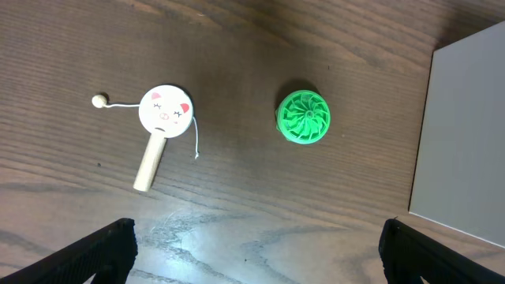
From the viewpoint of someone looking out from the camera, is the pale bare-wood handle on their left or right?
left

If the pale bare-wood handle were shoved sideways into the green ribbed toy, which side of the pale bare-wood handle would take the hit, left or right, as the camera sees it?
right

